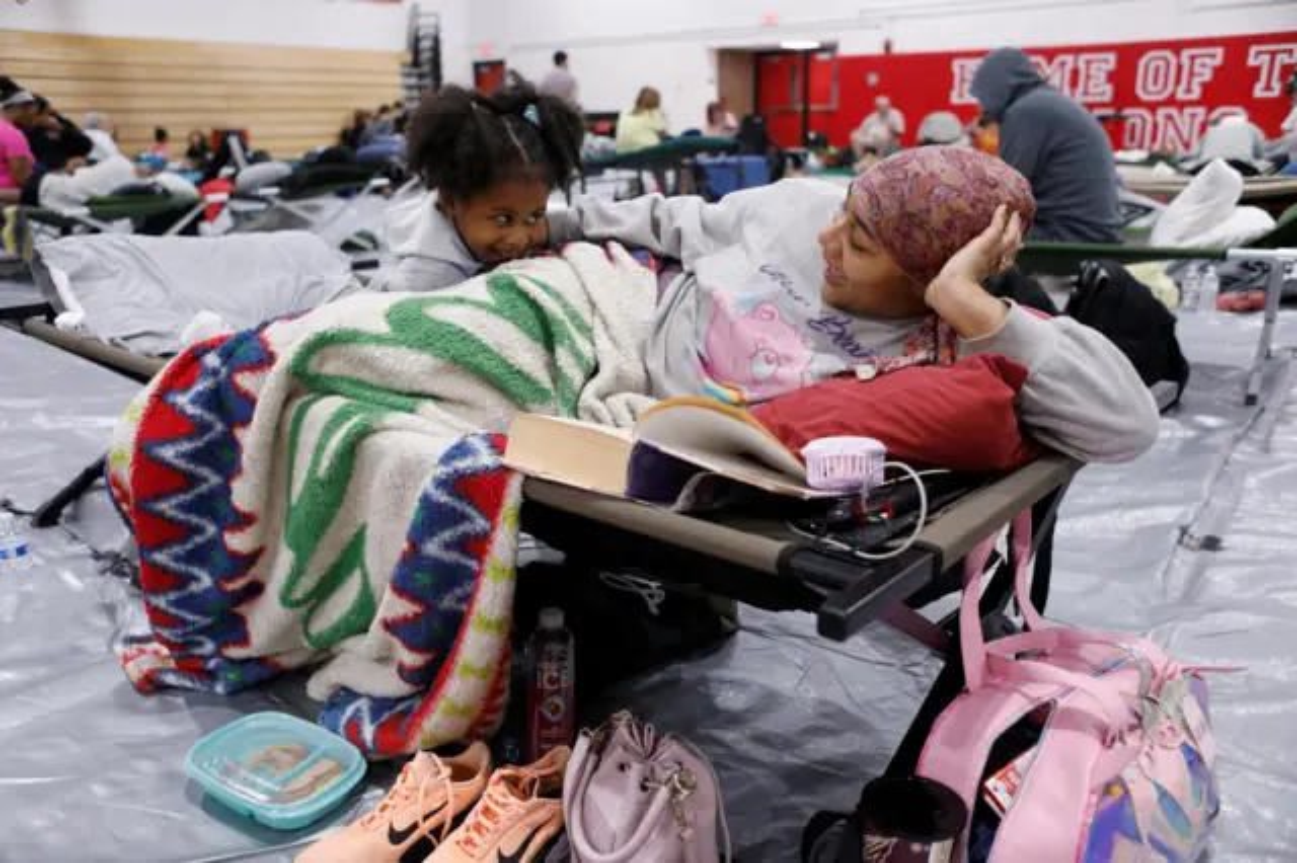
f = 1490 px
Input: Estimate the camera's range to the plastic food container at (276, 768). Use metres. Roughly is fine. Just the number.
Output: 1.97
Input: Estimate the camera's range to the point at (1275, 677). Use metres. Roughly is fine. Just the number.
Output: 2.23
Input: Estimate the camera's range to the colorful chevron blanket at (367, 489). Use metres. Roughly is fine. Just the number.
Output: 1.91
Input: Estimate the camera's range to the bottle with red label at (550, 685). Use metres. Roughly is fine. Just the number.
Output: 1.97
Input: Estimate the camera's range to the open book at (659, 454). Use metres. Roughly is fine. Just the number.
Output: 1.61
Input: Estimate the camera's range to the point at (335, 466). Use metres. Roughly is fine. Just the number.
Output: 1.90
